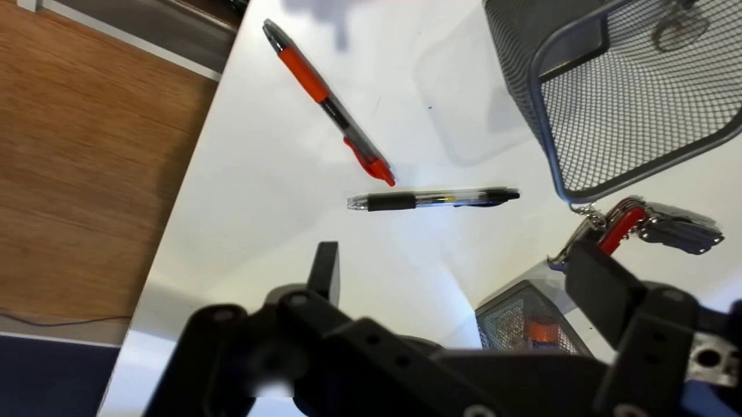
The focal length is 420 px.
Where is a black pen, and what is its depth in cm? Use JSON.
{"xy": [435, 199], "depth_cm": 34.5}
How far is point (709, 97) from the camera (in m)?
0.219
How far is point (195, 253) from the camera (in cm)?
36.1
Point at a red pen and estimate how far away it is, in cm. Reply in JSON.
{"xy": [330, 107], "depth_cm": 28.3}
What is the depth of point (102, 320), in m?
1.499
